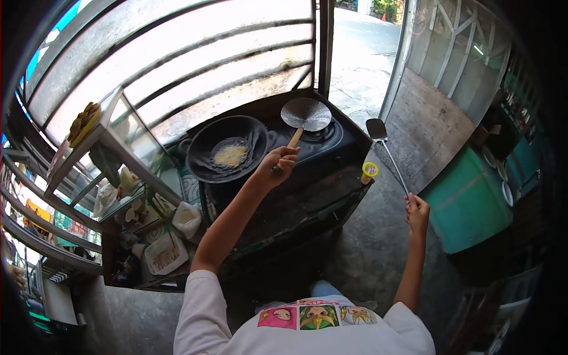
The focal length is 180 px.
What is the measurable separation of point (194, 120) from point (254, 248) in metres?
0.665

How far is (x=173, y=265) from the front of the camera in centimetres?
60.6

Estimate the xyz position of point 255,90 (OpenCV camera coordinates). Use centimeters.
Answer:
(-10.2, -44.5, 79.8)

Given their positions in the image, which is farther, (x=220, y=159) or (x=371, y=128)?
(x=220, y=159)

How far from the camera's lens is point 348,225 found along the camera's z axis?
1432 millimetres

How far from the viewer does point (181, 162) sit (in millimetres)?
970

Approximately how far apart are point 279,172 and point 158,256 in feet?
2.392

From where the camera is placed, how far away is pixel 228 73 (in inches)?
26.25

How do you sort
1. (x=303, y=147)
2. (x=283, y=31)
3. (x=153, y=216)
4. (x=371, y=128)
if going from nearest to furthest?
(x=371, y=128) → (x=283, y=31) → (x=153, y=216) → (x=303, y=147)

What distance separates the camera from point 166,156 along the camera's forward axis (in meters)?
0.775

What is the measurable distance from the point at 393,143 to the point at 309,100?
128.0cm

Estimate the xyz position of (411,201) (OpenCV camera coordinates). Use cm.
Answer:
(33.6, 4.7, 36.2)

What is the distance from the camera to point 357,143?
0.801 m

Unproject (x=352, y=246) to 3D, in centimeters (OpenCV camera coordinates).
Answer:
(63.3, 53.4, 136.6)

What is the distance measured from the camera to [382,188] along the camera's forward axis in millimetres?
1545

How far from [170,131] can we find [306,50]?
0.779 meters

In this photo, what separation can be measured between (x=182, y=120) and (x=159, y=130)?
0.123m

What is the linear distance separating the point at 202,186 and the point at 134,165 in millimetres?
357

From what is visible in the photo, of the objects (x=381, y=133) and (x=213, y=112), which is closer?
(x=381, y=133)

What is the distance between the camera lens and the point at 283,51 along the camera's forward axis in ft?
2.231

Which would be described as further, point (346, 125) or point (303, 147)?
point (303, 147)

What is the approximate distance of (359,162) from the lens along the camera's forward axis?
80.2cm

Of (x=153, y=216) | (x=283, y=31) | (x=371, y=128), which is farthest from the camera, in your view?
(x=153, y=216)
